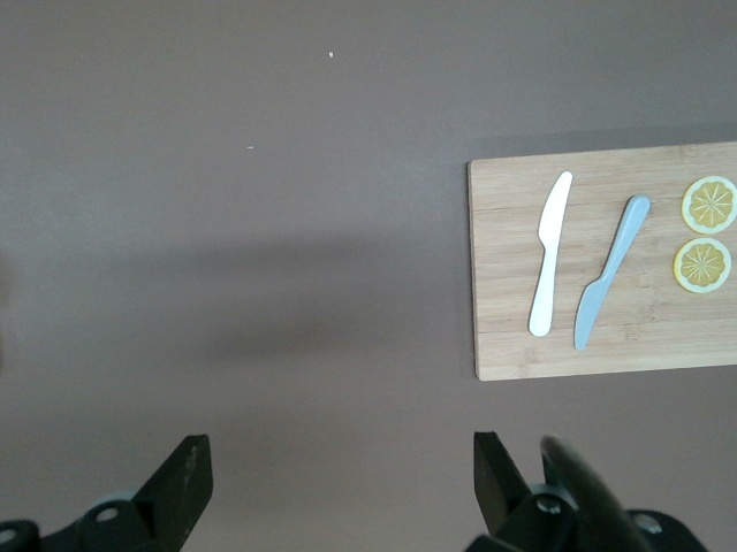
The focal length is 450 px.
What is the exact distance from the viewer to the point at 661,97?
457 millimetres

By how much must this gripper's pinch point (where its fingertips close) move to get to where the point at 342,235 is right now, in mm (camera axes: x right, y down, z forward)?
(-20, -106, 317)

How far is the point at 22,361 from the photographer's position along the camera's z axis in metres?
0.505

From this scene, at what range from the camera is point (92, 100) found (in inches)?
18.28

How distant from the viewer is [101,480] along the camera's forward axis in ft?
1.719

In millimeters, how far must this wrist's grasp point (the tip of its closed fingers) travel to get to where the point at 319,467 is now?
393

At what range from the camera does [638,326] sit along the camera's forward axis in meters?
0.475

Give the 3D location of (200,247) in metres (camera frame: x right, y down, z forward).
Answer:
(-0.186, -0.033, 0.485)

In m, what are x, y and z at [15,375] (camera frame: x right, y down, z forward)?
(-0.409, 0.112, 0.507)

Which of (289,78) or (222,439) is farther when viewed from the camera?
(222,439)

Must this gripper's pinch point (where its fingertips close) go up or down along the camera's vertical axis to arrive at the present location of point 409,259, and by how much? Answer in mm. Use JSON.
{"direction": "up", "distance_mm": 80}

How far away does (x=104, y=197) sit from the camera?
478 mm

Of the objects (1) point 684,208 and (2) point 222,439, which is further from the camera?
(2) point 222,439

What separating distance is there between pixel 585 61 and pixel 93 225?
1.803ft

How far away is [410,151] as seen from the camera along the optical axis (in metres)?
0.468

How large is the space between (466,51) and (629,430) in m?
0.457

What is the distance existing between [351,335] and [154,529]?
15.17 inches

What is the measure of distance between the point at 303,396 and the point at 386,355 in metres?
0.105

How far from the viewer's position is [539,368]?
1.595 ft

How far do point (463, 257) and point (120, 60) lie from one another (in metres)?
0.415

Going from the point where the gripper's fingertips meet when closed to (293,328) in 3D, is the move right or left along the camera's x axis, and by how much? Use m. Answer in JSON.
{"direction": "left", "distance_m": 0.076}

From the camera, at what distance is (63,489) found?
20.71 inches

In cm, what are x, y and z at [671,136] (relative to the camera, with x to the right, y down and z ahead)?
(31.5, -14.9, 46.2)

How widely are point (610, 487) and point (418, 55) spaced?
0.532 meters

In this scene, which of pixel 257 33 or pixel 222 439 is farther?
pixel 222 439
